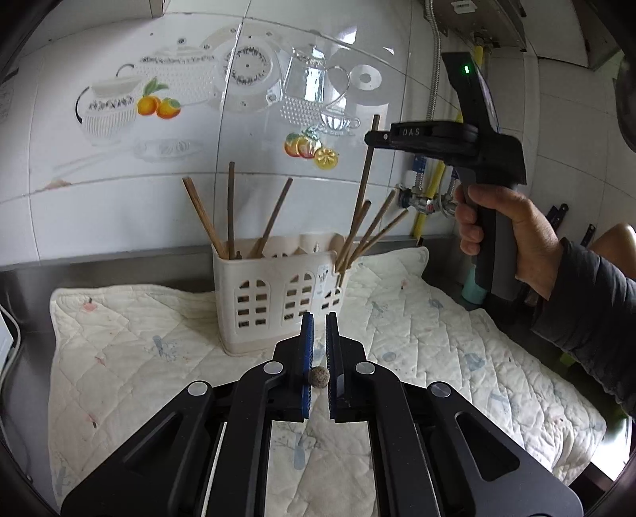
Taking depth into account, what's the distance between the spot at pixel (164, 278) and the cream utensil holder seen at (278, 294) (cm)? Approximately 17.5 centimetres.
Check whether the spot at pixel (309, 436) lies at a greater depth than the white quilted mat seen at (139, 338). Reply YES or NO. NO
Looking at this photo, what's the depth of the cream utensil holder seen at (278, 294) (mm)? About 290 millimetres from the camera.
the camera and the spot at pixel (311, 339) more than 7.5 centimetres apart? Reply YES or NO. YES
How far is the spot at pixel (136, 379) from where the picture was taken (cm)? The camera is 21.0 centimetres from the spot at pixel (136, 379).
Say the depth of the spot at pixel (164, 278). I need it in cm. It's about 30.2 centimetres away.
